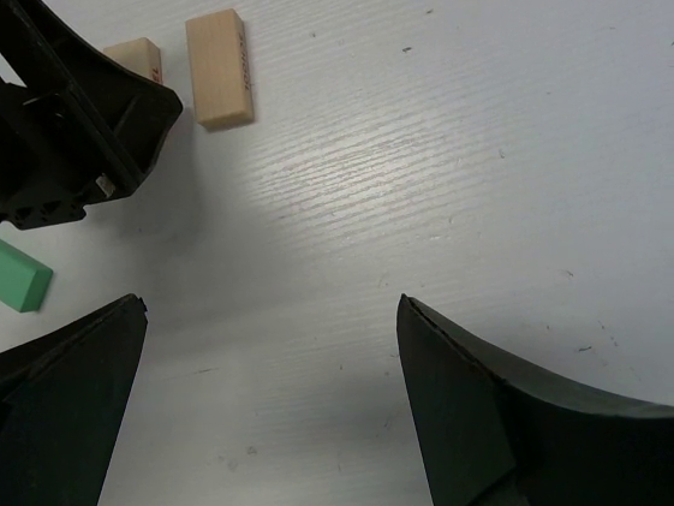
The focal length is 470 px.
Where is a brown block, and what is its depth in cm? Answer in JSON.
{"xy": [215, 35], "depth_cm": 25.7}
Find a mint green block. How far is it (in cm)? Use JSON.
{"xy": [10, 275], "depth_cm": 29.3}
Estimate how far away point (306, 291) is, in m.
0.26
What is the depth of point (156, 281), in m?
0.28
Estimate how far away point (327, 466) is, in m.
0.26
